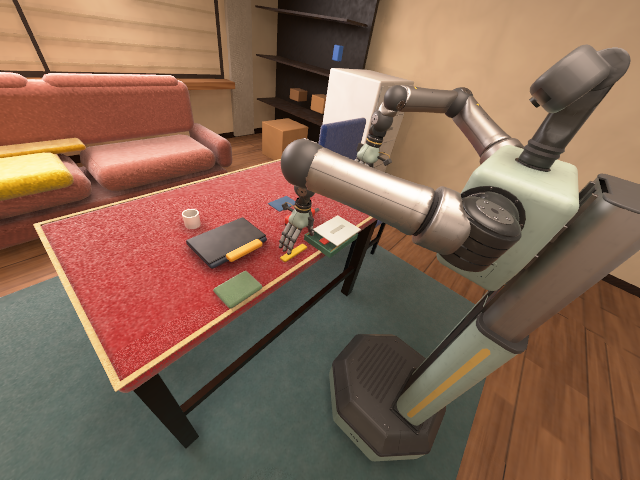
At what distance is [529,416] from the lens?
4.603ft

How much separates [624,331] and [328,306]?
8.000ft

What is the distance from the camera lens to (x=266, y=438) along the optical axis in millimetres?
1146

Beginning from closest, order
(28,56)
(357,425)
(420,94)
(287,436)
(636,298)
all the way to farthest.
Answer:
1. (420,94)
2. (357,425)
3. (287,436)
4. (28,56)
5. (636,298)

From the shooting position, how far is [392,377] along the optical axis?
119.0cm

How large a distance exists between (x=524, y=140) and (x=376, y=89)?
155.7 cm

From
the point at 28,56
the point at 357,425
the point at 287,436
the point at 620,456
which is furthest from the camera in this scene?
the point at 28,56

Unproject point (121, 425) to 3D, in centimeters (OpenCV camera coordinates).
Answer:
(-88.8, 83.0, 110.7)

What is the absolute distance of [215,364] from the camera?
135.5 cm

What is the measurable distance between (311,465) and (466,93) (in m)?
1.624

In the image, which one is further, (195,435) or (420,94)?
(195,435)

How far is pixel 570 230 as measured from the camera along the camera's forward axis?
48.2 centimetres

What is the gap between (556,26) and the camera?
2032 millimetres

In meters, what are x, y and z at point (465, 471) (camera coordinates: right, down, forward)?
(0.690, 1.098, 1.173)

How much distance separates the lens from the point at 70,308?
1472 mm

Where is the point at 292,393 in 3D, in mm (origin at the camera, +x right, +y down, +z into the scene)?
(-145, 809, 1303)

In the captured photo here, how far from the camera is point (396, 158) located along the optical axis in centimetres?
337.1

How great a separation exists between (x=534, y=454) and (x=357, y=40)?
3.845 metres

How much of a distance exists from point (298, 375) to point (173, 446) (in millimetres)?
616

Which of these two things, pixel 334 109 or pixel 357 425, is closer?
pixel 357 425

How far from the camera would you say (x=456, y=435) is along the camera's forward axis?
1.267 m

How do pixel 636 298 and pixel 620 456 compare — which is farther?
pixel 636 298

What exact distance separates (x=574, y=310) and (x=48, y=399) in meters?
3.553
